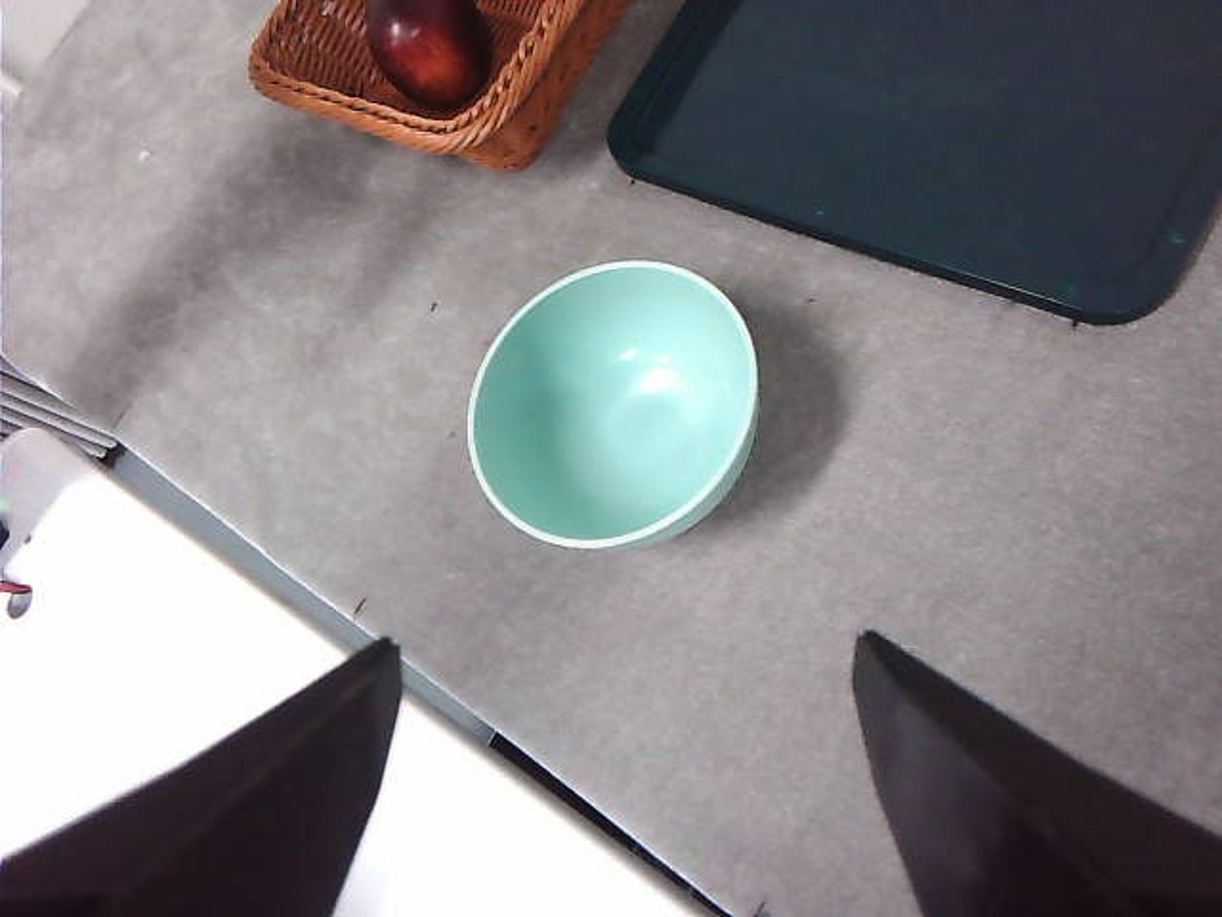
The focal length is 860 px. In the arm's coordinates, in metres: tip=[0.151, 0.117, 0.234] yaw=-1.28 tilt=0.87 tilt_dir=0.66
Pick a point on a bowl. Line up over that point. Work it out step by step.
Bowl: at (611, 405)
Going straight down, the gripper lands at: (863, 775)
Offset right in the image ~ -0.094 m
Offset up in the image ~ 0.158 m
Image right, in the arm's axes = (cos(yaw), sin(yaw)) = (cos(-1.28), sin(-1.28)) = (0.287, -0.958)
Image up, in the arm's axes = (-sin(yaw), cos(yaw)) = (0.958, 0.287)
Move = offset right * image right + offset up * image up = -0.094 * (0.287, -0.958) + 0.158 * (0.958, 0.287) = (0.124, 0.135) m
Goal = tip + move = (0.151, 0.117) + (0.124, 0.135) = (0.275, 0.252) m
Length of the move = sqrt(0.124**2 + 0.135**2) = 0.183 m
Lined up to begin with (within 0.02 m)? 0.183 >= 0.02, so no
